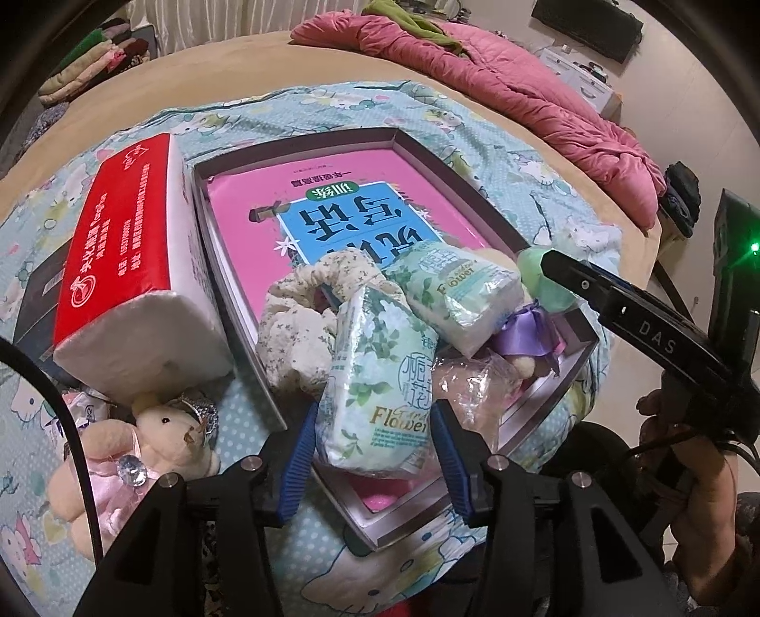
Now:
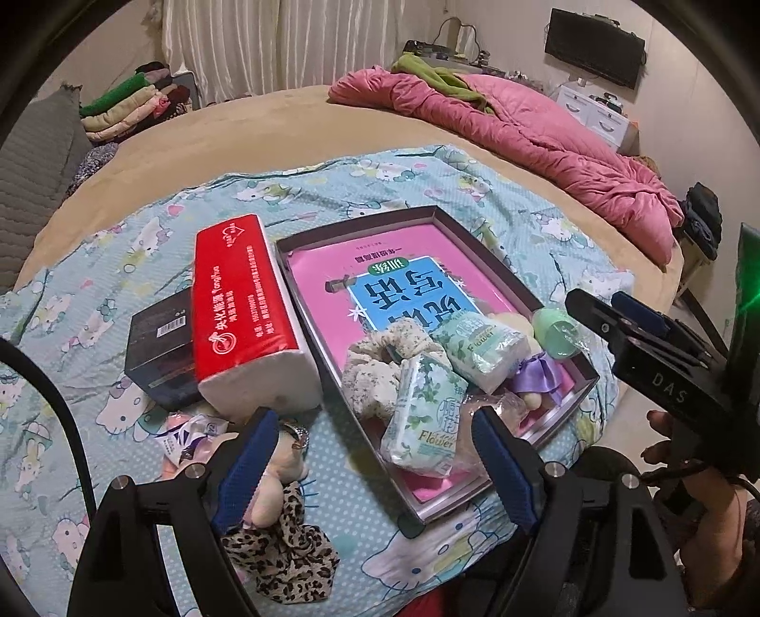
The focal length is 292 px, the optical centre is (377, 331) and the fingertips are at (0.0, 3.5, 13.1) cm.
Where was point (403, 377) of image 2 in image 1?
[341, 325]
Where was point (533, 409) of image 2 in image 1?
[525, 378]
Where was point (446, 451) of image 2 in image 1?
[418, 438]
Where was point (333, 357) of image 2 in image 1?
[250, 304]
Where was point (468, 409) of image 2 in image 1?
[439, 379]
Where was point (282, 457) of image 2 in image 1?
[177, 450]
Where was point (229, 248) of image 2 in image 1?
[125, 171]
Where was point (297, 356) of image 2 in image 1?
[168, 300]
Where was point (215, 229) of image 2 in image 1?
[120, 154]
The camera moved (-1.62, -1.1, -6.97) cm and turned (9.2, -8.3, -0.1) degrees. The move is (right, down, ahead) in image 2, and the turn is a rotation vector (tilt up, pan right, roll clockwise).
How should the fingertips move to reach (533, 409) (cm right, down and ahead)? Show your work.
Match in image 1: (525, 378)
Lens distortion: too large to triangulate
Depth by eye ≈ 21.1 cm
Right of the camera ≈ 12.9 cm
Down from the camera ≈ 6.4 cm
From the fingertips = (right, down, depth) - fingertips = (12.9, 6.4, 21.1) - (0.0, 3.5, 13.1) = (12.9, 2.9, 8.0) cm
Between the fingers? no
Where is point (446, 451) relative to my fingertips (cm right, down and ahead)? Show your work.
Match in image 1: (418, 438)
Lens distortion: too large to triangulate
Depth by eye ≈ 17.4 cm
Right of the camera ≈ 4.5 cm
Down from the camera ≈ 7.7 cm
From the fingertips = (right, down, depth) - fingertips = (4.5, 7.7, 17.4) - (0.0, 3.5, 13.1) = (4.5, 4.2, 4.3) cm
Between the fingers? no
